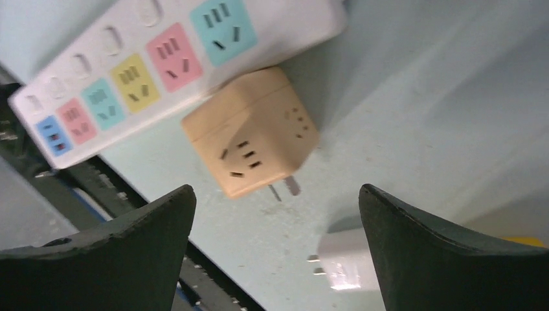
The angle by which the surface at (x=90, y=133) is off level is 2 deg.
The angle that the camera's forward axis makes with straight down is 32 deg.
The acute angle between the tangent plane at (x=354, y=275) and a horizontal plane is 1 deg.
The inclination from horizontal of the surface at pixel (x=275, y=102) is 84 deg.
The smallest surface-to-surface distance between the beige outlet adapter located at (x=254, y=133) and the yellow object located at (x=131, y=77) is 4.6 centimeters.
